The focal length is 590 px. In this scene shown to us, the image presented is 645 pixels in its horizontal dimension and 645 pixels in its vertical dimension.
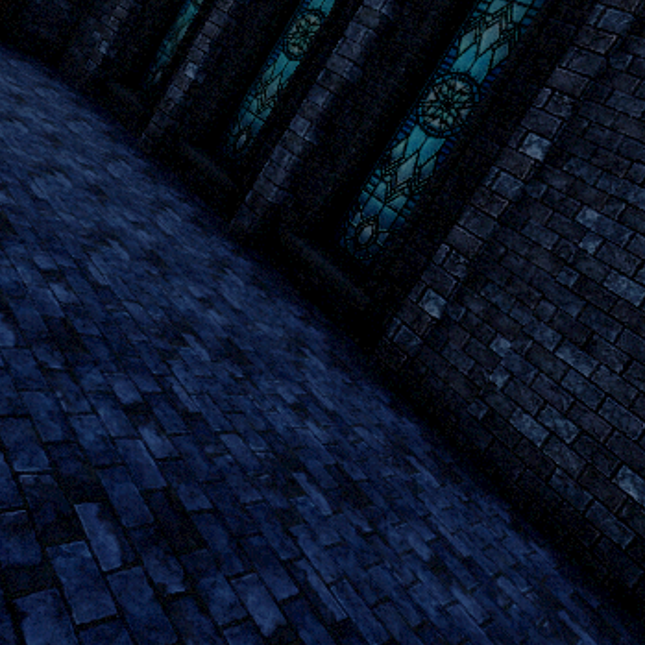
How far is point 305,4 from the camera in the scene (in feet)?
28.3

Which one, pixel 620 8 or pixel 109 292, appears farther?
pixel 620 8

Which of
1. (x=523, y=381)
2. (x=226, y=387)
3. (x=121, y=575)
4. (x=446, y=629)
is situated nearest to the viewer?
(x=121, y=575)

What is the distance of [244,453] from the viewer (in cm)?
393

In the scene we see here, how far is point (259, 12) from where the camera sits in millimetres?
8904

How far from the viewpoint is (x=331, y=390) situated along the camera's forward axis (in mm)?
5545

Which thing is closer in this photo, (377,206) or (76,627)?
(76,627)

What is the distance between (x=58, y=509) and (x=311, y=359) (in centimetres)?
334

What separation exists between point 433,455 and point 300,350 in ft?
5.16

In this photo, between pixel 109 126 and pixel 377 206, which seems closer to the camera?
pixel 377 206

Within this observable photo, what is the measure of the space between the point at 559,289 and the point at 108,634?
15.0ft

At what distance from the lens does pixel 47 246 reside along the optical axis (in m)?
4.82

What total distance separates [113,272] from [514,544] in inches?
154

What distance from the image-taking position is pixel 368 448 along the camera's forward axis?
4.97 meters

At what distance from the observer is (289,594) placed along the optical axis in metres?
3.14

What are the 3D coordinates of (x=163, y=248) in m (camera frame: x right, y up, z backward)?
(-1.67, 0.82, -6.29)

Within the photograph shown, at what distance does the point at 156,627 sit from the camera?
8.49ft

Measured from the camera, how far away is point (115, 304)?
4.65 meters

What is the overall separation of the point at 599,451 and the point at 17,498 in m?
4.49

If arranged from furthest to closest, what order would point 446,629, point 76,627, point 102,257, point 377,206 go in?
point 377,206, point 102,257, point 446,629, point 76,627

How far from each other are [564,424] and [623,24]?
3.88 m

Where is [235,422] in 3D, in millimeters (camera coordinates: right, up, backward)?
(-570, -624, -4178)

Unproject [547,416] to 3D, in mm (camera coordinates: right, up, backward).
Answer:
(2074, -816, -5560)
